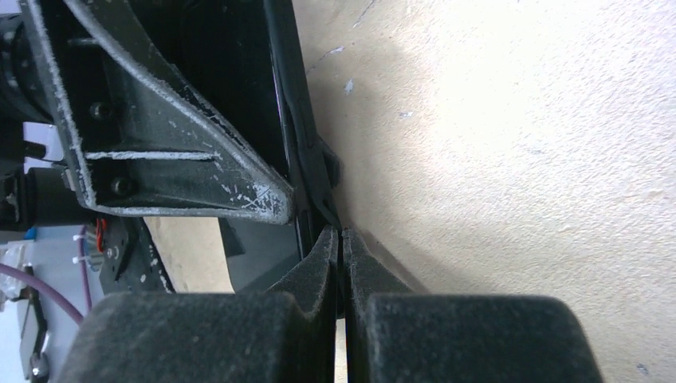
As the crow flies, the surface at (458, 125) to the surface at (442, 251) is 5.1 centimeters.
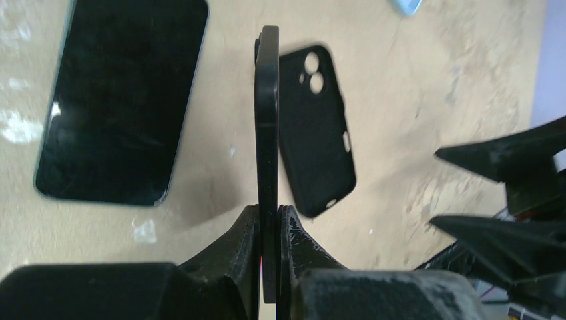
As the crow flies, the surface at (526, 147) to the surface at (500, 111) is 33.1 centimeters.
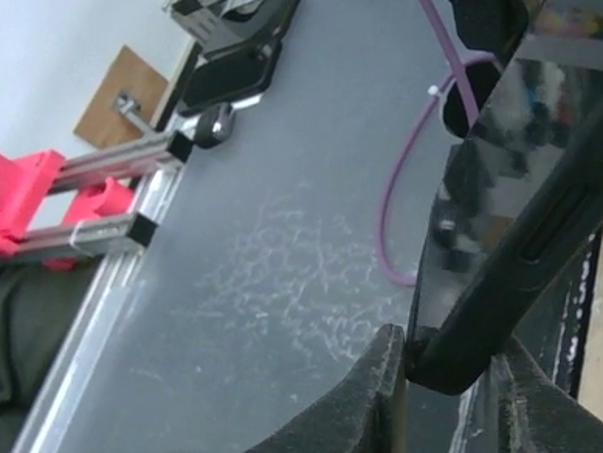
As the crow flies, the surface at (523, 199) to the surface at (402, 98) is 48.7 centimeters.
